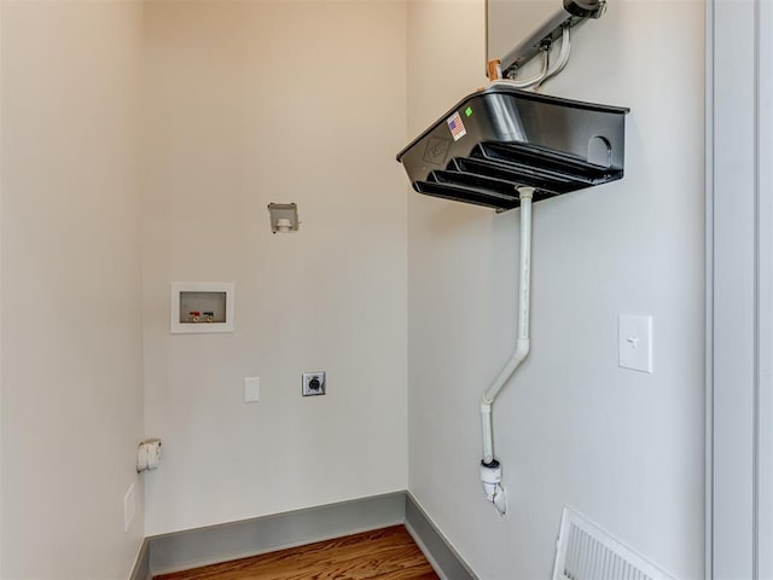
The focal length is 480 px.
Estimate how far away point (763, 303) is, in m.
0.76
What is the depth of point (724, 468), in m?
0.80
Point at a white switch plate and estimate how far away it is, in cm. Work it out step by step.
Pixel: (635, 342)
Edge pixels: (633, 314), (637, 370)
Span in pixels = sqrt((637 - 633)**2 + (370 - 314)**2) = 56 px
Physical span ~ 11.2 cm
Depth = focal length * physical span / span in pixels = 480 * 11.2 / 56 = 96.0 cm
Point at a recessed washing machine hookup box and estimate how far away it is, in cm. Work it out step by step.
Pixel: (202, 307)
Edge pixels: (170, 308), (232, 306)
Span in pixels = sqrt((232 - 170)**2 + (308 - 306)**2) = 62 px
Physical span ~ 22.7 cm
Depth = focal length * physical span / span in pixels = 480 * 22.7 / 62 = 175.7 cm
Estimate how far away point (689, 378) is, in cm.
87.1
